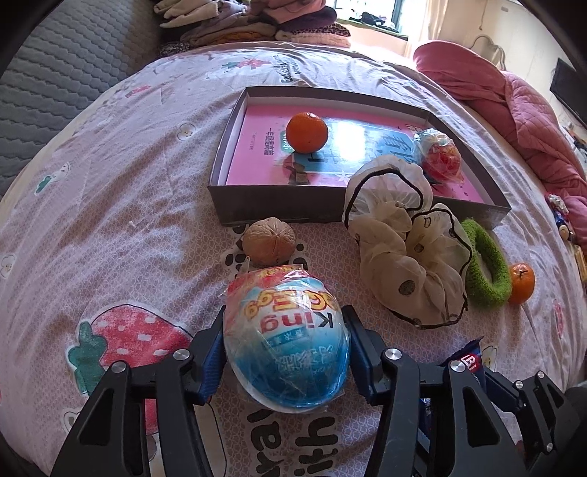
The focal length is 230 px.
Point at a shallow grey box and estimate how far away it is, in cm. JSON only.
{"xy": [278, 209], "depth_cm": 15.4}
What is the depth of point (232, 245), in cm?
15.0
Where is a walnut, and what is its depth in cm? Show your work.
Position in the image: (269, 240)
Opposite edges: (242, 246), (295, 237)
Size in pixels = sqrt((295 - 242)^2 + (246 - 237)^2) = 54 px
Actual size: about 3.2 cm
Distance from the camera = focal length * actual size / size in pixels = 230 * 3.2 / 54 = 13.6 cm
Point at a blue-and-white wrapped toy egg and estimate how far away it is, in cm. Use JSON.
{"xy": [286, 341], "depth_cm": 6.9}
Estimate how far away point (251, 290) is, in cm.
8.7
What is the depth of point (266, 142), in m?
0.219
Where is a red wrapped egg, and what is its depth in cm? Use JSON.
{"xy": [440, 157], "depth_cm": 17.4}
